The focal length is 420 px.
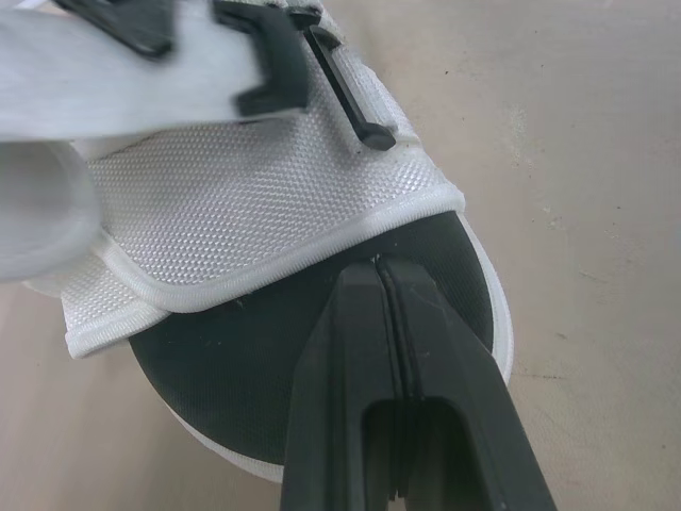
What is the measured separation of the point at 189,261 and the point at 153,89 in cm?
4.3

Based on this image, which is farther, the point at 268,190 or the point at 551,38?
the point at 551,38

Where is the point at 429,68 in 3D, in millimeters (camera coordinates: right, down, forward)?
(36, -78, 173)

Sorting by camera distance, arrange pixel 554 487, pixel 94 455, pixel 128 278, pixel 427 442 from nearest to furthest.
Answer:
pixel 427 442
pixel 554 487
pixel 128 278
pixel 94 455

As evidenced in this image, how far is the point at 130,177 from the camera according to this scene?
11.0 cm

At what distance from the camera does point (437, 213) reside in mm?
102

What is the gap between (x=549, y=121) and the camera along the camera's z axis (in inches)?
5.37

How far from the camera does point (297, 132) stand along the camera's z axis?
101 mm

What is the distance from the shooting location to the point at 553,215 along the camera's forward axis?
0.386 feet

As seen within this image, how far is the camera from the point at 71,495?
0.126 metres

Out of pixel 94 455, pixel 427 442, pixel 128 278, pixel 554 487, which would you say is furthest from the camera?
pixel 94 455

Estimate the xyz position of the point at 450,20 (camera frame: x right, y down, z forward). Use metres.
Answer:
(0.049, -0.106, 0.186)

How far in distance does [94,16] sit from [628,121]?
14.2 centimetres

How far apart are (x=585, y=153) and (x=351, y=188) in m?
0.077

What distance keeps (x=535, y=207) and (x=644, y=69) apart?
0.064 metres

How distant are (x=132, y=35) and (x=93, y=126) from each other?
17mm

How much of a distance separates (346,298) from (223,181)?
49 mm

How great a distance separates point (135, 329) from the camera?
10.8 cm

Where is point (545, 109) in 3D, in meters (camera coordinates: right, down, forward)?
(0.069, -0.049, 0.140)

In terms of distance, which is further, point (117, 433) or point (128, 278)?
point (117, 433)

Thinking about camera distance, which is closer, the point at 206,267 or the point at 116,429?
the point at 206,267

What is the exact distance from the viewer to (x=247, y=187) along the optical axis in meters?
0.102

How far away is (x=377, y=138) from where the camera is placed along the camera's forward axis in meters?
0.097
